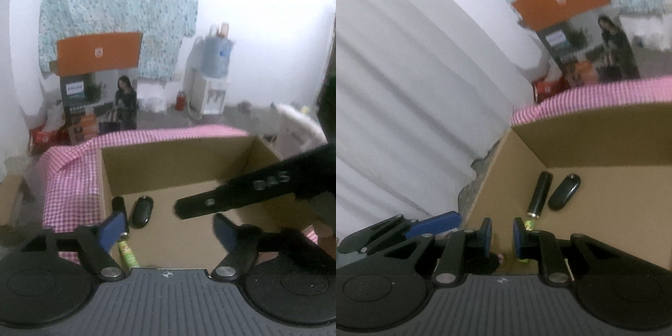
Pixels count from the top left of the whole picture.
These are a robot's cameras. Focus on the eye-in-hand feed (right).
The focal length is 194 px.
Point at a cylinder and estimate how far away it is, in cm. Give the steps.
Position in the image: (540, 197)
Edges: (532, 218), (547, 172)
Apparent size = sqrt((547 - 532)^2 + (218 - 172)^2) = 48 px
Real size ≈ 7.7 cm
Depth = focal length * real size / apparent size = 194 * 7.7 / 48 = 31.1 cm
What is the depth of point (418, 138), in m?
1.037
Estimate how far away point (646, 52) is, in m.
0.870
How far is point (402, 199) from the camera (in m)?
0.961
